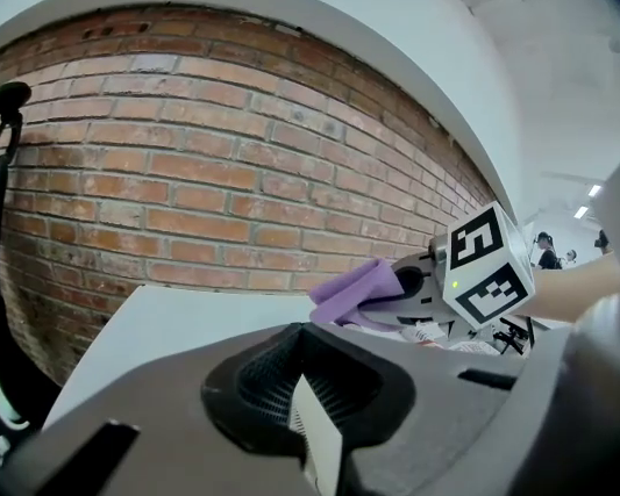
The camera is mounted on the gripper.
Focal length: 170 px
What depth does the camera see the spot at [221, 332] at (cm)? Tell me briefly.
The spot at [221, 332] sits about 27.8 cm away.
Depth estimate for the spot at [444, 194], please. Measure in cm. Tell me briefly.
I'd say 66.7 cm.
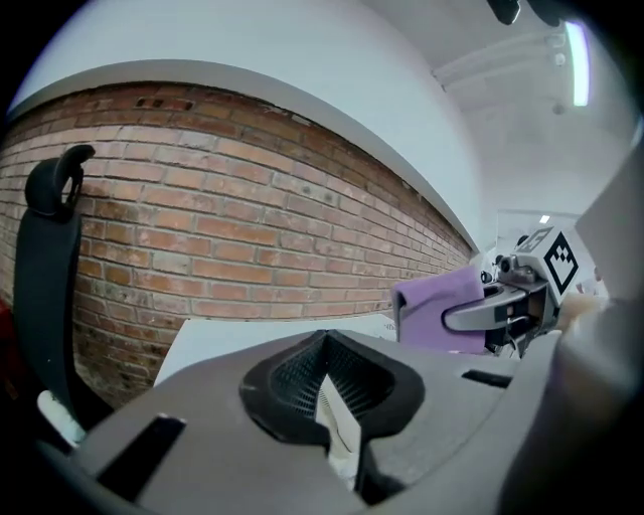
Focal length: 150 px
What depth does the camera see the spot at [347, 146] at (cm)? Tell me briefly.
The spot at [347, 146] sits about 52.6 cm away.
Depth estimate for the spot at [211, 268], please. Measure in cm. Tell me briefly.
I'd say 37.1 cm.
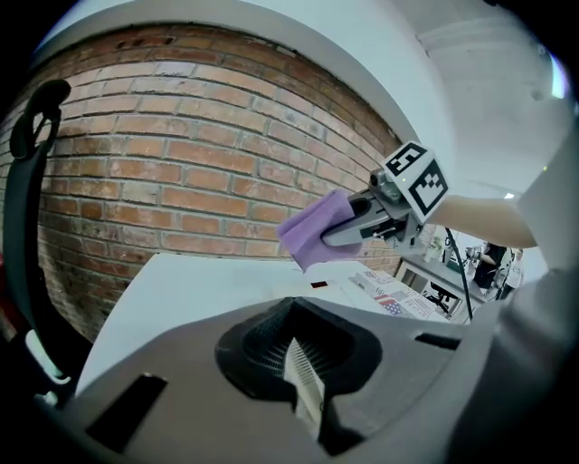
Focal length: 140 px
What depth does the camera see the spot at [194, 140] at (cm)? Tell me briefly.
The spot at [194, 140] sits about 26.0 cm away.
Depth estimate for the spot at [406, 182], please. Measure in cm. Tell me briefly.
I'd say 11.9 cm.
